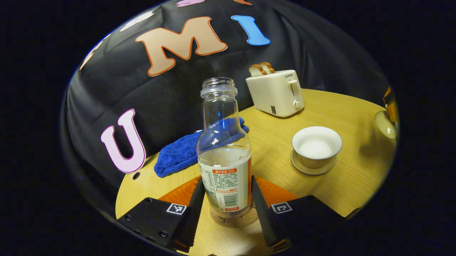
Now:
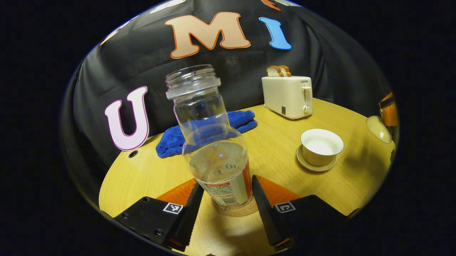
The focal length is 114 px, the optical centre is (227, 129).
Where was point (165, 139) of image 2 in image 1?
[161, 160]
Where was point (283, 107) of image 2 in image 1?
[272, 106]
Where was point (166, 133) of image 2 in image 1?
[161, 153]
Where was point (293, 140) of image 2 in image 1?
[287, 141]
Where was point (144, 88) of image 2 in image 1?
[132, 111]
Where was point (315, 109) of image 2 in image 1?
[306, 101]
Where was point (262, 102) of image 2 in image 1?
[251, 104]
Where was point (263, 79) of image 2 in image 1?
[247, 80]
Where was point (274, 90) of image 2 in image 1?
[260, 89]
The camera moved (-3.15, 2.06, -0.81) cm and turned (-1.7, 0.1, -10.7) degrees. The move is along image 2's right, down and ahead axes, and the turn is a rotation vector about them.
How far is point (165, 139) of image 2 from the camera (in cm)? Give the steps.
In image 1: (161, 160)
Lens distortion: too large to triangulate
Depth by eye ~ 32.0 cm
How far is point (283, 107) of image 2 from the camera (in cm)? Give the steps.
In image 1: (272, 106)
Lens distortion: too large to triangulate
Depth by eye ~ 36.0 cm
